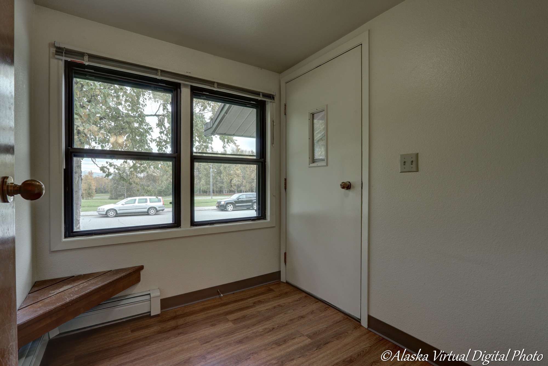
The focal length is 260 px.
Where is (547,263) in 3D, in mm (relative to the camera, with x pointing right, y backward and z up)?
(1283, -1220, -377)

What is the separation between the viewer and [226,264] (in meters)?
2.58

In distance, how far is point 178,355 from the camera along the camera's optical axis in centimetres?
168

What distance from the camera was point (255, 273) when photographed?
276 centimetres

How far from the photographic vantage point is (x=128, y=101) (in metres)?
2.15

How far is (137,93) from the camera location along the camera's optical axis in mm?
2195

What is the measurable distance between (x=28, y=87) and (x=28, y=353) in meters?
1.62

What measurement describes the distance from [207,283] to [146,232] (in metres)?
0.76

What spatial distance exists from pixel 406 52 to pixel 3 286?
2210 millimetres

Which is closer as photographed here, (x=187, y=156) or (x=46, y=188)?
(x=46, y=188)

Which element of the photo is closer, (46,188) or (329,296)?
(46,188)

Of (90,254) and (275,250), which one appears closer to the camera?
(90,254)

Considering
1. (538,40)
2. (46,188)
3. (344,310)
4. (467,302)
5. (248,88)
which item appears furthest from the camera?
(248,88)

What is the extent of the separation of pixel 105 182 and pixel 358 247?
2.09 meters

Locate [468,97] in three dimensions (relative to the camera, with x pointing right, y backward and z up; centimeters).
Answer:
(110, -146, 48)

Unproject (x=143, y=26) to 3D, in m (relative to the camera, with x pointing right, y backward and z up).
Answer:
(-1.02, -2.04, 1.23)

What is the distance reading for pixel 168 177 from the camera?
2.34 m

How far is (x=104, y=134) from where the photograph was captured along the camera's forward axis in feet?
6.73

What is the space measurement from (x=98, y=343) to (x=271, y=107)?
251 centimetres

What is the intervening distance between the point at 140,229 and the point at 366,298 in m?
1.93

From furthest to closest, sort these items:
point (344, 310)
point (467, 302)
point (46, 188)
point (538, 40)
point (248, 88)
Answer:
point (248, 88) > point (344, 310) > point (46, 188) > point (467, 302) > point (538, 40)

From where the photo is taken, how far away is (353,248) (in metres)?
2.12

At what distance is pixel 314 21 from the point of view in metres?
2.00
